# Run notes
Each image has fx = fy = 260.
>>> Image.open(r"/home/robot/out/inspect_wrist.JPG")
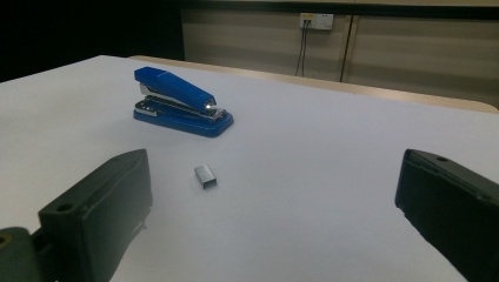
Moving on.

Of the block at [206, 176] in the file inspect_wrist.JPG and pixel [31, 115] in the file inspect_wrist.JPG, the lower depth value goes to the block at [206, 176] in the file inspect_wrist.JPG.
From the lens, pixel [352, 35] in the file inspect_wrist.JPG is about 133.5 cm away.
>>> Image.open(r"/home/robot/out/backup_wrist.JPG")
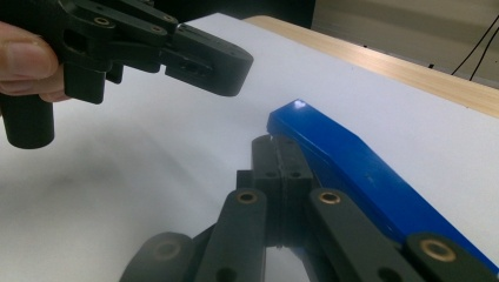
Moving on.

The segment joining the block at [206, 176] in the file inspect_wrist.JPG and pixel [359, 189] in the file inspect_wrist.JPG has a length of 13.4 cm.
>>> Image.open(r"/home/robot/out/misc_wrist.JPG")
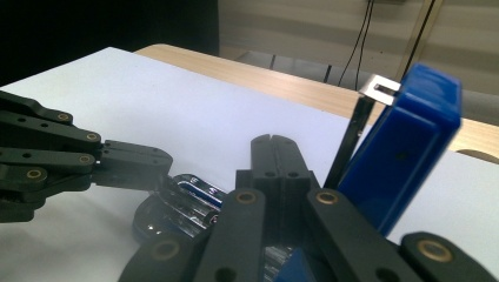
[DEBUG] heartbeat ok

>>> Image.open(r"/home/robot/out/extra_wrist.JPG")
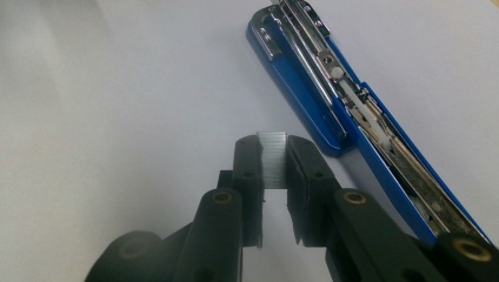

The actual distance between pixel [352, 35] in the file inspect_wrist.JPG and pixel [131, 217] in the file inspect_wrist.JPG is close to 149.9 cm.
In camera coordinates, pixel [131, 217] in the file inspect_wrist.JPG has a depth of 7.4 cm.
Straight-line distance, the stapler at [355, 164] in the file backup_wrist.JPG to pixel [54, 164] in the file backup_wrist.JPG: 21.3 cm.
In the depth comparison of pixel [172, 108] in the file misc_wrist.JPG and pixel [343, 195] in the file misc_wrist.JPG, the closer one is pixel [343, 195] in the file misc_wrist.JPG.
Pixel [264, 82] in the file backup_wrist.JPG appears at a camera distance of 27.1 cm.
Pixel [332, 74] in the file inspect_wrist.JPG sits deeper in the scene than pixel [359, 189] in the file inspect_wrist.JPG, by 124.6 cm.
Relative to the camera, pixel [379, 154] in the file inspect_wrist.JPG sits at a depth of 26.2 cm.
